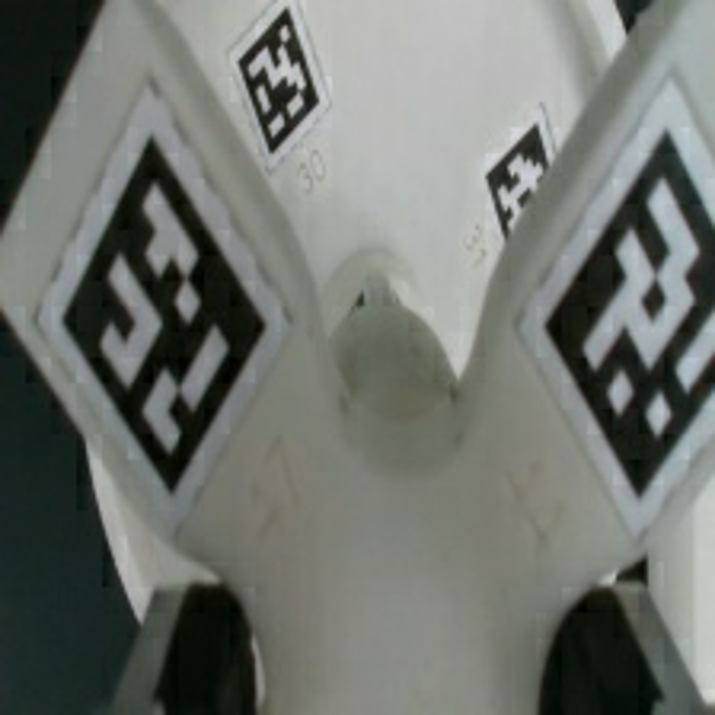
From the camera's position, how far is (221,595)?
7.6 centimetres

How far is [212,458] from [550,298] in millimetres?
44

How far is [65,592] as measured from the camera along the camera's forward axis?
7.81 inches

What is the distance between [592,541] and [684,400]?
0.01 m

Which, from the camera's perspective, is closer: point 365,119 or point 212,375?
point 212,375

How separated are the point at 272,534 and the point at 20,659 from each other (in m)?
0.19

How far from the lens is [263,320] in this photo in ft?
0.20

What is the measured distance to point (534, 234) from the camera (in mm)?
63

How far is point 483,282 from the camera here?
0.18 m

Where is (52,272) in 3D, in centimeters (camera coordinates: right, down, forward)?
(-3.7, -0.5, 6.1)

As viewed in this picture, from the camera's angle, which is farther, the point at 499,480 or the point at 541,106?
the point at 541,106

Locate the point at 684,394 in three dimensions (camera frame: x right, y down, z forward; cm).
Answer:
(4.0, 0.3, 6.3)

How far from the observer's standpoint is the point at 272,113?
17.4cm

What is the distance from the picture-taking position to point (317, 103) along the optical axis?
0.17 m

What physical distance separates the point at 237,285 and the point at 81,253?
1.8cm

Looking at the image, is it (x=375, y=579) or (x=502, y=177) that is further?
(x=502, y=177)

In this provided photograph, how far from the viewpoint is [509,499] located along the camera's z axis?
6.8 cm

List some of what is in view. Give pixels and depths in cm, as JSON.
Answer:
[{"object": "disc", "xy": [384, 129], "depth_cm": 17.6}]
